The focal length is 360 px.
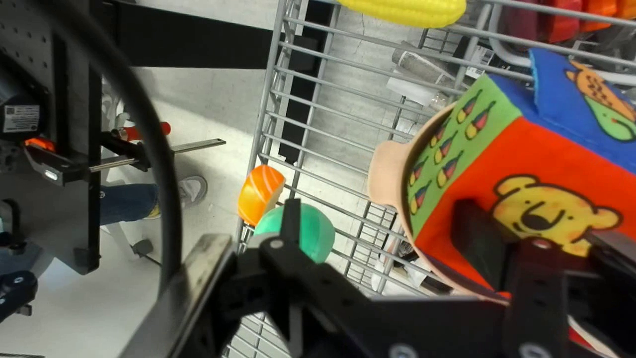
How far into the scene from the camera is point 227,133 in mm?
1269

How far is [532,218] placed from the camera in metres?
0.130

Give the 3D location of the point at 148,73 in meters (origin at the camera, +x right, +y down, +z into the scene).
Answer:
(-0.639, -0.402, 1.372)

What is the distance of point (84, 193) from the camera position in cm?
41.8

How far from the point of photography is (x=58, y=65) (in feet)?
1.223

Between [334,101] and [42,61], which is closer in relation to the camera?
[42,61]

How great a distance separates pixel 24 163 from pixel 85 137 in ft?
0.450

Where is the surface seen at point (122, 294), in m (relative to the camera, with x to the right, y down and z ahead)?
(-0.761, 0.445, 1.419)

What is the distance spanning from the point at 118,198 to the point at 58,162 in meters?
0.802

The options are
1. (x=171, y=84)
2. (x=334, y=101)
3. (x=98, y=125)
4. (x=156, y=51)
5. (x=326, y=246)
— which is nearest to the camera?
(x=326, y=246)

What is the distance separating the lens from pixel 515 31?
55.1 centimetres

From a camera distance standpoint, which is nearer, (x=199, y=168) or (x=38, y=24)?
(x=38, y=24)

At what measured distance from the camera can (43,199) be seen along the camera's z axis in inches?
18.22

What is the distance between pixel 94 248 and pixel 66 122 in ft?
0.519

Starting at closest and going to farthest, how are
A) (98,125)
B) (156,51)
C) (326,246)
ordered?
(326,246)
(98,125)
(156,51)

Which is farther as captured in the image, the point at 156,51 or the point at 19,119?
the point at 156,51

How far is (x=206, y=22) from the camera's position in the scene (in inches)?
22.80

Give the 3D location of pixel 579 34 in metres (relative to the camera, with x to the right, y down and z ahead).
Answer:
(0.405, -0.226, 0.567)

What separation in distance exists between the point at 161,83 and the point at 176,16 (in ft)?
3.006

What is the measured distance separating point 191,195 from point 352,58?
2.493ft

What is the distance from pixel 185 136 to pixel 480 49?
1063 millimetres

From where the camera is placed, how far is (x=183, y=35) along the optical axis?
0.549 m

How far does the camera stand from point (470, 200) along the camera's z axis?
0.137m
